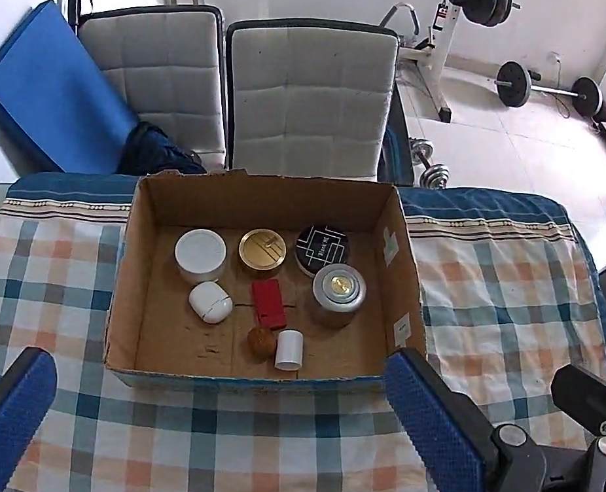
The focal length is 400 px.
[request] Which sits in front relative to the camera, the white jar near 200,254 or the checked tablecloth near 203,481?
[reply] the checked tablecloth
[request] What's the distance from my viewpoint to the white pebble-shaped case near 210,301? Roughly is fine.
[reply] 19 inches
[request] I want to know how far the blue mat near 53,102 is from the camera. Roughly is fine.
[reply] 26 inches
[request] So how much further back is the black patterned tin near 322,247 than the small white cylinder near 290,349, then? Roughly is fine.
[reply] 3 inches
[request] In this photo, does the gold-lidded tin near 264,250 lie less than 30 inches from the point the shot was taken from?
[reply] yes
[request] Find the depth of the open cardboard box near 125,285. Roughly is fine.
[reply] 16 inches
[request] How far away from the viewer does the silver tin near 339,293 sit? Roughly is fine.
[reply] 18 inches
